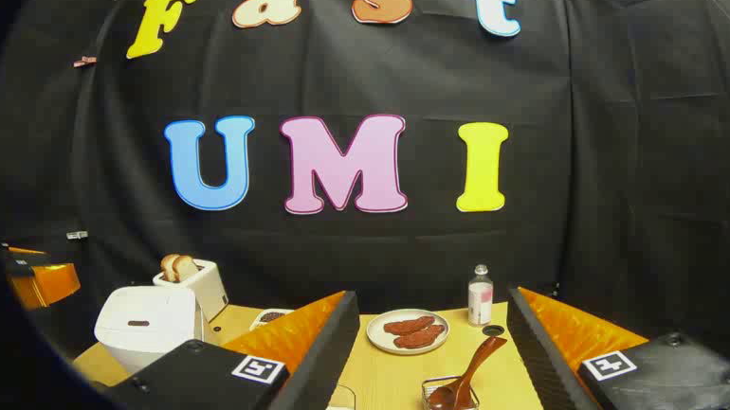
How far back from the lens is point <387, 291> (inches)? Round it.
37 in

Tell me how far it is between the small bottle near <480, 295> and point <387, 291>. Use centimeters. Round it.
34 cm

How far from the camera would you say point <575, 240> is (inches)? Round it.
34 in

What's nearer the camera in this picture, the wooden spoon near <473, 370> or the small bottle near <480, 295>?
the wooden spoon

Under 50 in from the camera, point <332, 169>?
yes

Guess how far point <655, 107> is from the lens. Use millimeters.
545 mm

